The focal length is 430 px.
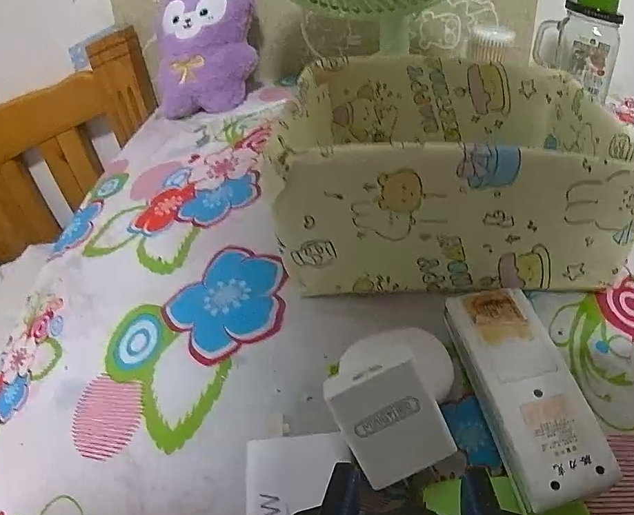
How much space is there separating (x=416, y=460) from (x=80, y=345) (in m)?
0.244

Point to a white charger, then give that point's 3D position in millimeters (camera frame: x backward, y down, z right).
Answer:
[391, 428], at (-150, 65, 28)

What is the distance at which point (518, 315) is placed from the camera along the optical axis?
0.200 metres

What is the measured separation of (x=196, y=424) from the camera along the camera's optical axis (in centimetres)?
20.7

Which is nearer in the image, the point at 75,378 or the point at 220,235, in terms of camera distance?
the point at 75,378

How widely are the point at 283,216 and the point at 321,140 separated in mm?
112

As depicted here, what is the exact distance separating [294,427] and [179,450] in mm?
64

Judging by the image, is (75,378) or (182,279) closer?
(75,378)

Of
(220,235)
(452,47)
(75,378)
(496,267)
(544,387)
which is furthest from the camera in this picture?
(452,47)

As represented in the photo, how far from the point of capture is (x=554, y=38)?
0.426 metres

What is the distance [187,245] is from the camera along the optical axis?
319 millimetres

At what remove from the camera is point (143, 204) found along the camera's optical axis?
384 mm

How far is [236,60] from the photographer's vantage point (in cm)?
49.0

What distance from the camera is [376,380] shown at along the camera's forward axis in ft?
0.498

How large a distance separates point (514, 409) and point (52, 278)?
1.234 feet

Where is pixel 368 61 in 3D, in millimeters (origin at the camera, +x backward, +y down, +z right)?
(-290, -148, 30)

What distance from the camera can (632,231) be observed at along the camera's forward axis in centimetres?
18.7

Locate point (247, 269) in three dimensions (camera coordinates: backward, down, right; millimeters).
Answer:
(-286, 7, -47)
